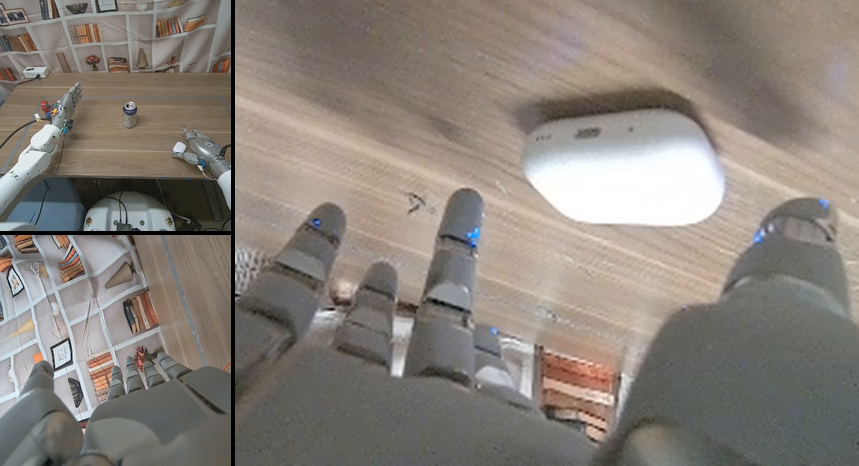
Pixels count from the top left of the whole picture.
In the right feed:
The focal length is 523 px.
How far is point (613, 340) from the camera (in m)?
0.56
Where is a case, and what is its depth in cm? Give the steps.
Position in the image: (622, 168)
Endpoints: (523, 167), (721, 167)
Apparent span = 721 - 523 = 198 px
Physical span ~ 5.9 cm
Distance = focal length * physical span / apparent span = 523 * 5.9 / 198 = 15.6 cm
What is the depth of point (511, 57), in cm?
14.8
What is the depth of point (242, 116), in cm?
25.0
